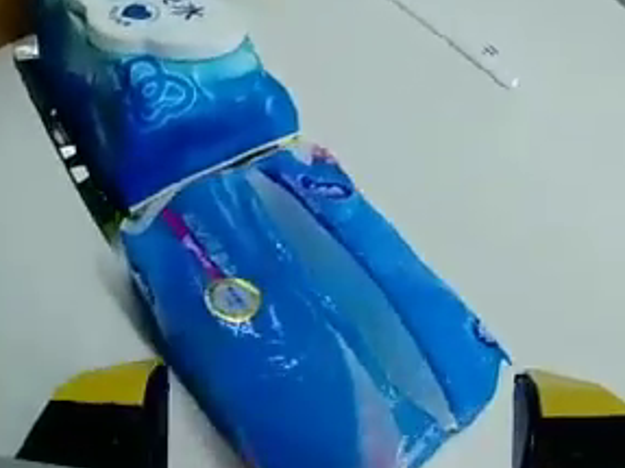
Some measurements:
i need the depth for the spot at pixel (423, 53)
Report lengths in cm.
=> About 34.5 centimeters
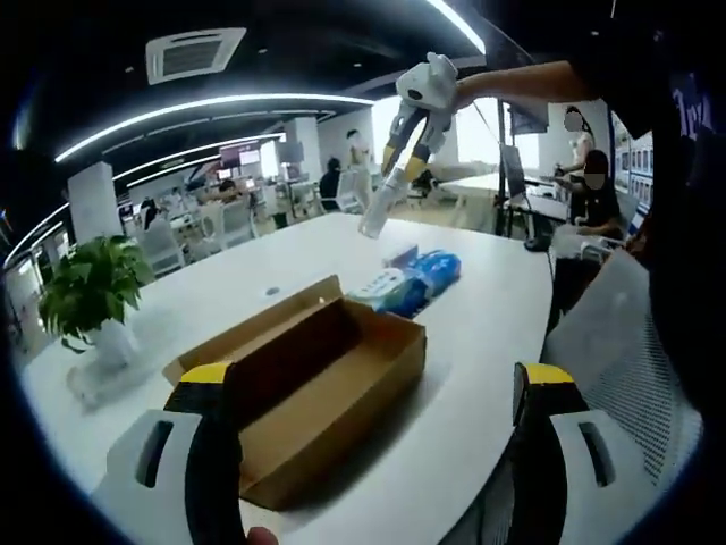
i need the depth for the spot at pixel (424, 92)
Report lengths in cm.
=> About 25.2 centimeters
